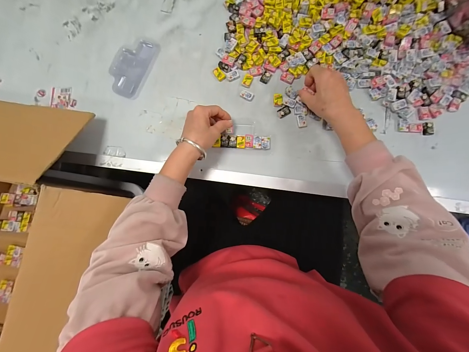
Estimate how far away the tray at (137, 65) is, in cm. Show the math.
Endpoints: (145, 39), (118, 94)
True span: about 13.4 cm
Span in pixels = sqrt((145 - 118)^2 + (94 - 39)^2) = 61 px
Focal length: about 210 px
Depth = focal length * true span / span in pixels = 210 * 13.4 / 61 = 46.1 cm
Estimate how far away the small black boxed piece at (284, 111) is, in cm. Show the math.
Endpoints: (277, 114), (290, 108)
True span: about 2.9 cm
Span in pixels = sqrt((290 - 277)^2 + (114 - 108)^2) = 14 px
Depth = focal length * true span / span in pixels = 210 * 2.9 / 14 = 43.5 cm
